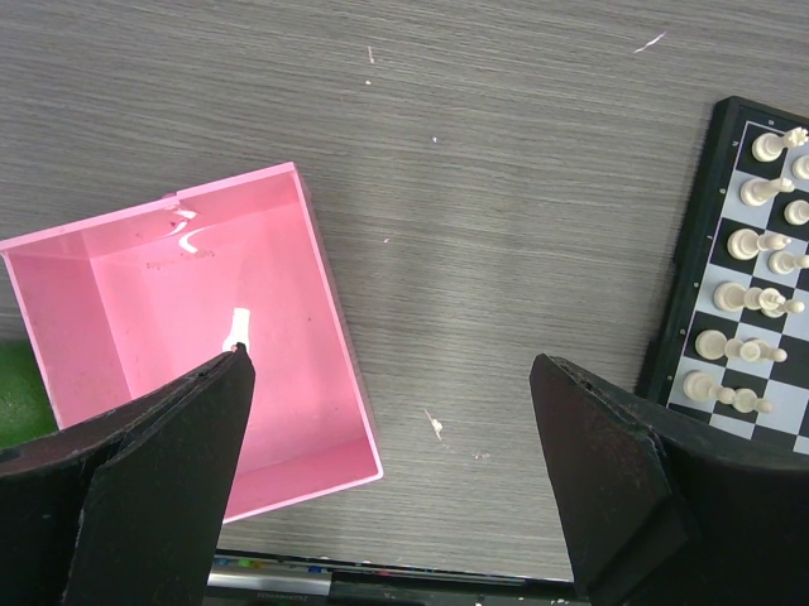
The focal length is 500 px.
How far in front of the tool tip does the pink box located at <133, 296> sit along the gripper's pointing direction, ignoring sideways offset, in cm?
12.3 cm
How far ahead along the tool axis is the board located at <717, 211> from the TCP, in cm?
16.8 cm
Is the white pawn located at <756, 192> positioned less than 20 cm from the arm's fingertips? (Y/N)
N
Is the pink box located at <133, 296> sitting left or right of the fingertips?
left
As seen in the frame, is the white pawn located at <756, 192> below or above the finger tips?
above
